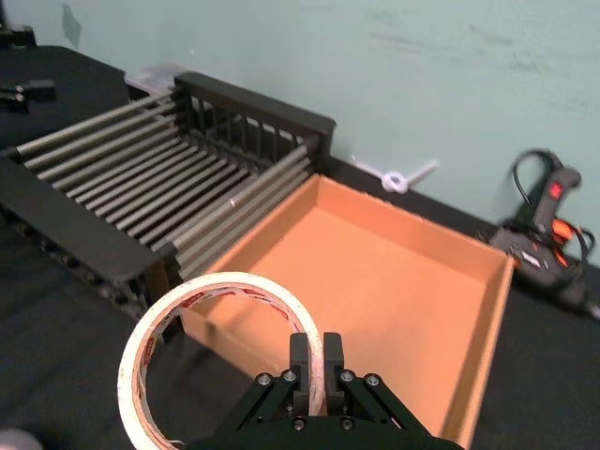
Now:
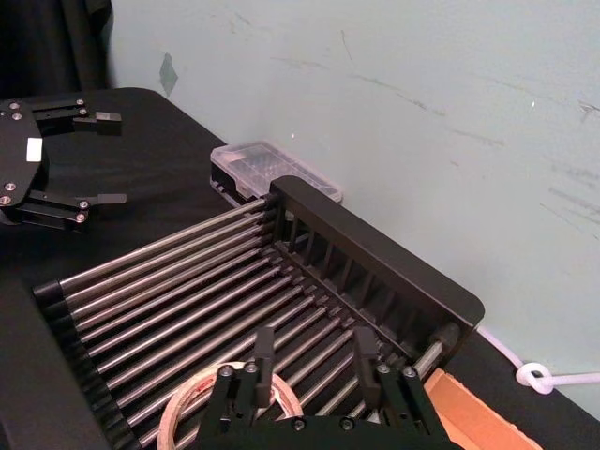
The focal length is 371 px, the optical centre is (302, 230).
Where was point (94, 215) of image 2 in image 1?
[30, 99]
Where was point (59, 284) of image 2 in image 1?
[17, 150]
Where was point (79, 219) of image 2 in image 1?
[19, 99]
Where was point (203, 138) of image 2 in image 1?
[116, 74]
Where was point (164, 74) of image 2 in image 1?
[67, 27]
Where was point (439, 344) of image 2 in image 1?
[303, 146]
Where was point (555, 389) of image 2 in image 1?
[410, 189]
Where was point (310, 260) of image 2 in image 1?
[219, 135]
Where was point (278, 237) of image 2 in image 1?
[192, 126]
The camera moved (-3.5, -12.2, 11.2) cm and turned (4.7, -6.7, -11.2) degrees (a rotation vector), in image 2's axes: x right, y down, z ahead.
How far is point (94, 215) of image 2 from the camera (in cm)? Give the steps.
Match in image 1: (30, 99)
Lens distortion: small
Without the rotation = (30, 99) rotated by (-4.7, 6.7, 11.2) degrees = (122, 99)
Parallax in y = 99 - 215 = -116 px
Pixels from centre = 99 - 230 = -131 px
Depth = (focal length * move down - pixels from centre * move ahead) / parallax = (371 * (-12.2) - (-131) * 11.2) / (-116) = (-4526.2 - (-1467.2)) / (-116) = -3059 / (-116) = 26.4 cm
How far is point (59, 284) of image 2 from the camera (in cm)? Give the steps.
Match in image 1: (17, 150)
Lens distortion: small
Without the rotation = (17, 150) rotated by (-4.7, 6.7, 11.2) degrees = (100, 141)
Parallax in y = 141 - 284 = -143 px
Pixels from centre = 141 - 230 = -89 px
Depth = (focal length * move down - pixels from centre * move ahead) / parallax = (371 * (-12.2) - (-89) * 11.2) / (-143) = (-4526.2 - (-996.8)) / (-143) = -3529.4 / (-143) = 24.7 cm
